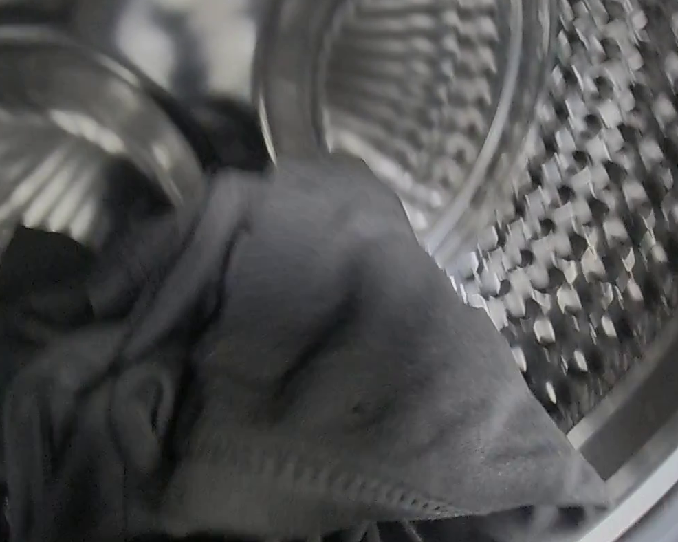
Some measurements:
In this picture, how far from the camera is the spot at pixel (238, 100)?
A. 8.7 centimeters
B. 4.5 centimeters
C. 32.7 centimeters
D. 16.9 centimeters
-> D
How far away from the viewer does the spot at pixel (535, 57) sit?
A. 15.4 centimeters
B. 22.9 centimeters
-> B
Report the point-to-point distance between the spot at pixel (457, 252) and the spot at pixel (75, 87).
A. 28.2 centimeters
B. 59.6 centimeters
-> A
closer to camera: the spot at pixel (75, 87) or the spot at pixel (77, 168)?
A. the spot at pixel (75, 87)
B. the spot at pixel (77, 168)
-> A
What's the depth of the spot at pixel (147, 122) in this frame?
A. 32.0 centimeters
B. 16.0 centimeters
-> B
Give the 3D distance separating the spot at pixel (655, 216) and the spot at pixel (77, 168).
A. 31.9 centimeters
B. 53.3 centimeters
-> A
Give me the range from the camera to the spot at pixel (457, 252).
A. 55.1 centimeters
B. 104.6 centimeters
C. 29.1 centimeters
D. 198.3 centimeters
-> C
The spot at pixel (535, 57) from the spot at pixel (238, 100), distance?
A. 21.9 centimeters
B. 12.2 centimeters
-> A
